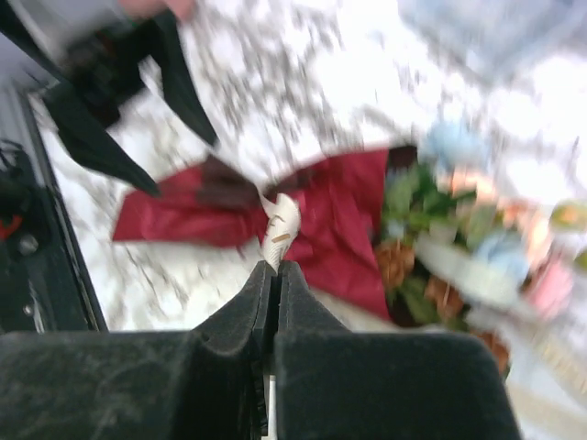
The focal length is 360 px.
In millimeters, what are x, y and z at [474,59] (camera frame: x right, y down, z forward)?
(233, -214, 465)

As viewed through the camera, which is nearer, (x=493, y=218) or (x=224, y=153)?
(x=493, y=218)

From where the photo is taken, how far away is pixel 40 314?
506mm

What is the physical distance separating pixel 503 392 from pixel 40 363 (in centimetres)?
4.0

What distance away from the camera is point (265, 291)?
0.105 metres

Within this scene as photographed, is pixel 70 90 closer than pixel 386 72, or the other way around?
pixel 70 90

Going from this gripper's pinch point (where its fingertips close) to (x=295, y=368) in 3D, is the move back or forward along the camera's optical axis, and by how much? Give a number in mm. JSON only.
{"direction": "back", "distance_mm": 118}

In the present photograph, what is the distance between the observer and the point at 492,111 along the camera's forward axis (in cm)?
45.9

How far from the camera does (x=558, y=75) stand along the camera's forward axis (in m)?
0.456

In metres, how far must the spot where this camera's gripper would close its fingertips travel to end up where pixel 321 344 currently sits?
0.118

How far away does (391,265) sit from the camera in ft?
1.166

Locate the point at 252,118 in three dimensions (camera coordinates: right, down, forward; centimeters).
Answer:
(-6.6, -15.6, 54.0)

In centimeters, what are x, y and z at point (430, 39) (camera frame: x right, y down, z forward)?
(19.4, -26.4, 51.5)

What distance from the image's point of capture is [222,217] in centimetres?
42.6

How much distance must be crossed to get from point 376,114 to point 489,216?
8.99 inches

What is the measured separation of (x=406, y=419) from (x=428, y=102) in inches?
20.39

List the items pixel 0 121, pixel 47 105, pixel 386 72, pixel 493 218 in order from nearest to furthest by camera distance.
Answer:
pixel 47 105
pixel 493 218
pixel 386 72
pixel 0 121

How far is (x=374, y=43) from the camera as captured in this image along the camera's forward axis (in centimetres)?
53.7

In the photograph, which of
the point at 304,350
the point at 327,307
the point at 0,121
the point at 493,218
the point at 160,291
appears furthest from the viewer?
the point at 0,121

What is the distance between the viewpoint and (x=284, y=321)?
83mm

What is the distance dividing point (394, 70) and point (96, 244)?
1.654ft

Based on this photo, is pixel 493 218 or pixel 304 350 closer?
pixel 304 350

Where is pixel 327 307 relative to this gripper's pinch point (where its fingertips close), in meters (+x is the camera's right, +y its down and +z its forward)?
(0.043, 0.080, 0.273)

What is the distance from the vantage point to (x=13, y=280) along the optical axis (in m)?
0.536

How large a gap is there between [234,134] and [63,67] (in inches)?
11.29

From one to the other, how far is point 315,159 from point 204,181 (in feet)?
0.503

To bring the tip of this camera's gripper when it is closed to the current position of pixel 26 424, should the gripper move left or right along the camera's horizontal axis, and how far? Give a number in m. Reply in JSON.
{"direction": "left", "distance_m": 0.016}
